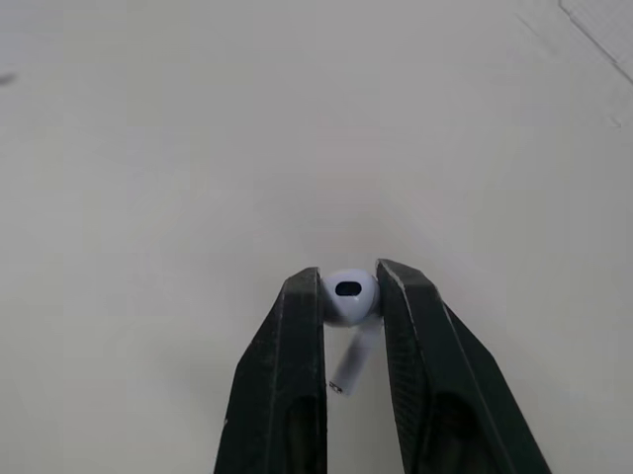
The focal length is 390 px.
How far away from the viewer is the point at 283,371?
0.205 ft

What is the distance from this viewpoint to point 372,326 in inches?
3.73

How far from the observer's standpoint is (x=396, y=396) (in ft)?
0.256

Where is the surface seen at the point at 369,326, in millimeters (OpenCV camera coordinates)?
(12, 22, 95)

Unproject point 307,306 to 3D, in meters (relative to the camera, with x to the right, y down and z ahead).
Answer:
(-0.002, 0.013, 0.074)

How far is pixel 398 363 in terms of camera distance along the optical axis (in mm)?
77

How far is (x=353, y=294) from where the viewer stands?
91mm

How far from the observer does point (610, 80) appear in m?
0.179

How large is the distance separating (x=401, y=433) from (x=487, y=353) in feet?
0.080

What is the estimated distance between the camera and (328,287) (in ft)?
0.292

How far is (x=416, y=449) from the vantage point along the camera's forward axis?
0.218ft

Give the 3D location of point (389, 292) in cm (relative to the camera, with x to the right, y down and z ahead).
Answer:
(1.6, 1.2, 8.6)

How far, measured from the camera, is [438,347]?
0.064 meters
